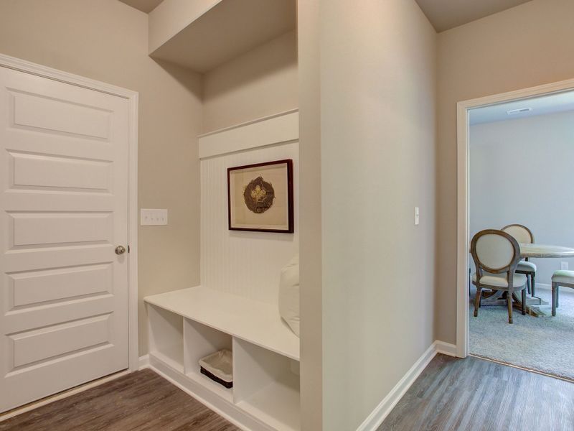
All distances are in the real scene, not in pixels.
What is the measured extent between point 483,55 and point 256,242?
86.7 inches

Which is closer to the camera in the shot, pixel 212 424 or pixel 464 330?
pixel 212 424

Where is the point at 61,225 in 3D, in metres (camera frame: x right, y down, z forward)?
(-1.44, 0.07, 2.00)

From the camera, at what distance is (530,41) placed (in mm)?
2156

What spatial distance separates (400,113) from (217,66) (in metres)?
1.60

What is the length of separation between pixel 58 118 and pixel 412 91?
7.57 ft

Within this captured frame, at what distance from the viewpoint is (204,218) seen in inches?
109

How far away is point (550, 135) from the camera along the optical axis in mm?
4559

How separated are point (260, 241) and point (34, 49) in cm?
184

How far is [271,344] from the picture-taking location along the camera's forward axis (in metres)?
1.61

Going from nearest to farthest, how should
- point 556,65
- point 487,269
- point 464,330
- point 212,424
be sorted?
point 212,424
point 556,65
point 464,330
point 487,269

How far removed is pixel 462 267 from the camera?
97.3 inches

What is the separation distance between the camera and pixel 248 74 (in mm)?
2480

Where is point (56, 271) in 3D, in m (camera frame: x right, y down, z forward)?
(-1.46, 0.35, 1.99)

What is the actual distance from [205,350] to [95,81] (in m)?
1.99

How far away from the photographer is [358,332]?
5.18ft

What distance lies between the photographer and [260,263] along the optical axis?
2338mm

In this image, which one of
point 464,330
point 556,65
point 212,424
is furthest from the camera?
point 464,330

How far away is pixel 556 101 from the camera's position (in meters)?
3.97

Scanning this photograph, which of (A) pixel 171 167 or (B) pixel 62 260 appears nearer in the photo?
(B) pixel 62 260

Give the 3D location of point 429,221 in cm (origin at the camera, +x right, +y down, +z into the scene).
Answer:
(110, 5, 243)

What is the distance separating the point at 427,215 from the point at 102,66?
2581mm

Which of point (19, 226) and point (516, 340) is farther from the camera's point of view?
point (516, 340)
